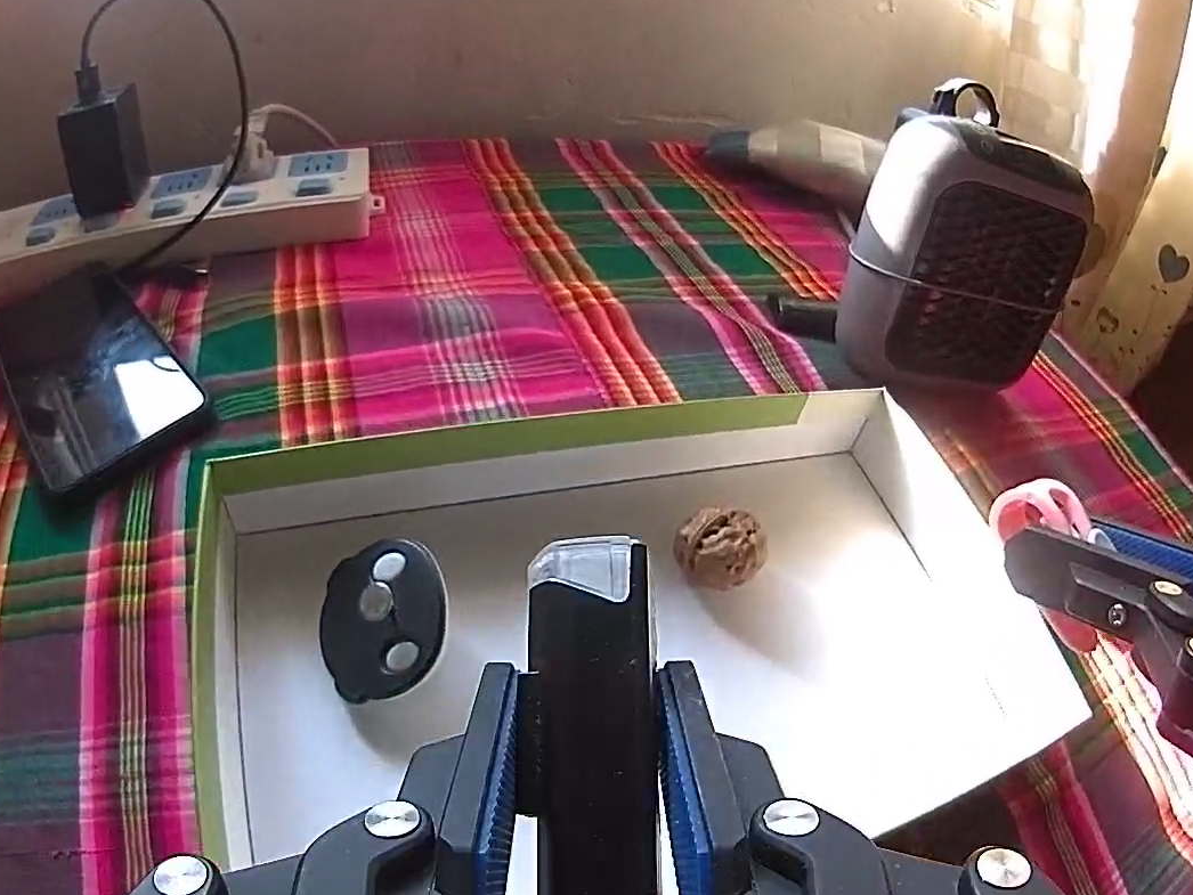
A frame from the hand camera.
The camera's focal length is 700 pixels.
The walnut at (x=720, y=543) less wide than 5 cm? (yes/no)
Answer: Yes.
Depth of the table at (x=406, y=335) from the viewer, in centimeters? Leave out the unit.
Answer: 28.5
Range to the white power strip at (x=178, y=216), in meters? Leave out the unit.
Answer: 0.295
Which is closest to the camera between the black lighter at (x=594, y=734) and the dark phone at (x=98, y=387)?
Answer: black lighter
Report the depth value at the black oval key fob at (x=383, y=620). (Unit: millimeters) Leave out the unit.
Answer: 178
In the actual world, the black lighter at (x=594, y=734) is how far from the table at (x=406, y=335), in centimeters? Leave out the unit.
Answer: 22.7
